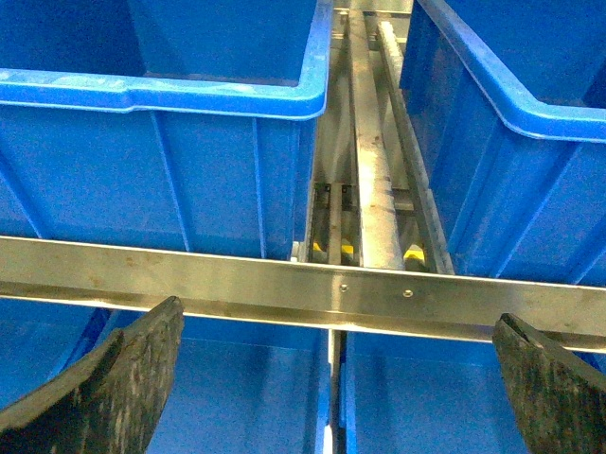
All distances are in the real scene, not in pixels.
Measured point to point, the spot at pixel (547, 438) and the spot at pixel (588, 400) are seventeen millimetres apart.
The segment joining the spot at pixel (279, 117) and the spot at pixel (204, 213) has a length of one hundred eleven millimetres.
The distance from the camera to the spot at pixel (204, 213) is three hundred two millimetres.
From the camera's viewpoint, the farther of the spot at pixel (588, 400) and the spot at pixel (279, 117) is the spot at pixel (279, 117).
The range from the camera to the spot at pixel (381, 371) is eight hundred forty millimetres.
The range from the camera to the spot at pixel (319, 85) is two hundred thirty-six millimetres.
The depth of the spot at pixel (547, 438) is eighty-four millimetres.
